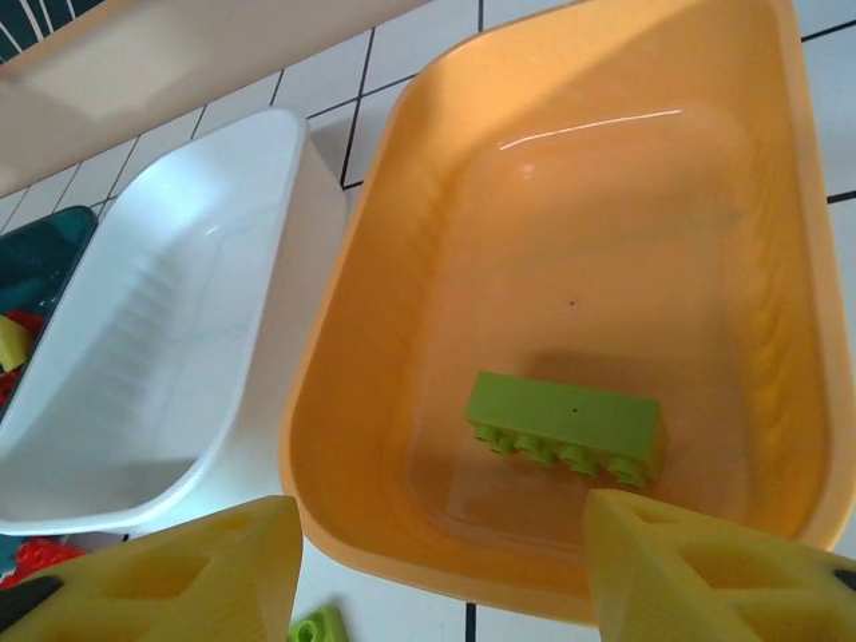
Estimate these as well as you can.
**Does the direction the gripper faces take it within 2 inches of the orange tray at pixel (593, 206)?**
no

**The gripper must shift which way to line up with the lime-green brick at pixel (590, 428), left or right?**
For the lime-green brick at pixel (590, 428), it's right.

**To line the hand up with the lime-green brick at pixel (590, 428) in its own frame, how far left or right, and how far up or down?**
It's 2.0 inches right and 1.3 inches down in the gripper's frame.

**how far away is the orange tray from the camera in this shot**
Its depth is about 9.9 inches.

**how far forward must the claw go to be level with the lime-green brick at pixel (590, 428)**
About 2.7 inches along the axis.

